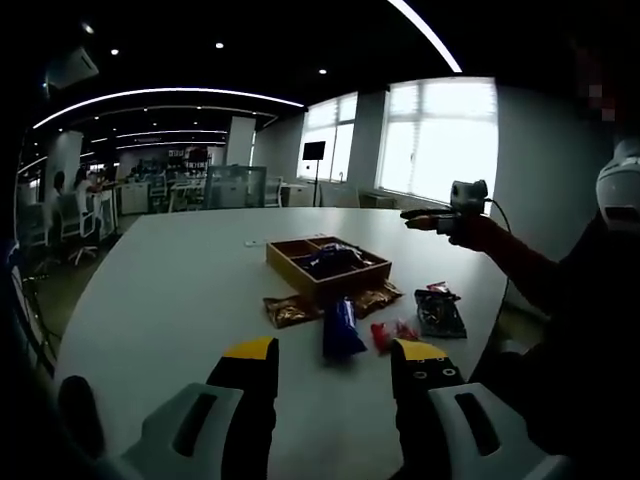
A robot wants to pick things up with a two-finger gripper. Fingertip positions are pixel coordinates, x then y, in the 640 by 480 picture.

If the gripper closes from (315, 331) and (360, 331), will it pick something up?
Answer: Yes

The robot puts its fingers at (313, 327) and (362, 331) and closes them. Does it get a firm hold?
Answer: Yes

